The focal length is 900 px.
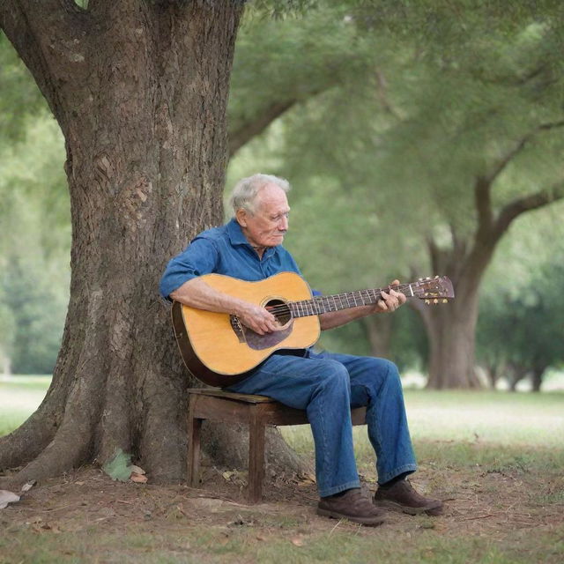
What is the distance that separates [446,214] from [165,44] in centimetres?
1430

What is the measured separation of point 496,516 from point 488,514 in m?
0.06

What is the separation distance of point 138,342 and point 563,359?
33049 millimetres

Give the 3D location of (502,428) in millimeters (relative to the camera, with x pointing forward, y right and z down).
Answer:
(9617, 2355, 1565)

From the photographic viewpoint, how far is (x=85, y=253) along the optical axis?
564 cm

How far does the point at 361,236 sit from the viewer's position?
2172cm

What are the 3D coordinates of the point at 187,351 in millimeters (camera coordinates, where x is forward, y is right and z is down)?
(4746, -499, 364)

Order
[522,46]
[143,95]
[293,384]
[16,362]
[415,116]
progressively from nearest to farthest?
1. [293,384]
2. [143,95]
3. [522,46]
4. [415,116]
5. [16,362]

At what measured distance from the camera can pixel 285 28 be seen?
47.0ft

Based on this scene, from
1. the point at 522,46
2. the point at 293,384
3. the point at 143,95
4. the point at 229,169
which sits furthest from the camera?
the point at 229,169

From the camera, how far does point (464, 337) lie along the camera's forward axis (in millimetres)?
21641

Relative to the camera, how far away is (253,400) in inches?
181

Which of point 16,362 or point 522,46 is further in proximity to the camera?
point 16,362

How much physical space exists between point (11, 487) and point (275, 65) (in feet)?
34.8

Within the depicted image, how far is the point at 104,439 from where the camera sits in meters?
5.22

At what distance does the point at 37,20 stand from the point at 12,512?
119 inches

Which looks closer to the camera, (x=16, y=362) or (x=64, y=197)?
(x=64, y=197)

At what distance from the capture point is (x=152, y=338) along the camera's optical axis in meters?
5.38

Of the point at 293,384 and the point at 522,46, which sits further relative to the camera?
the point at 522,46

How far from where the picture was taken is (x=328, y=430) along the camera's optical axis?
4.52m

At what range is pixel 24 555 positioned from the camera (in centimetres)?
366

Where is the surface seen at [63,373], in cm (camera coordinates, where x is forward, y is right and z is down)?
(557, -135, 56)

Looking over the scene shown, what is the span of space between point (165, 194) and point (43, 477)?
6.00 ft
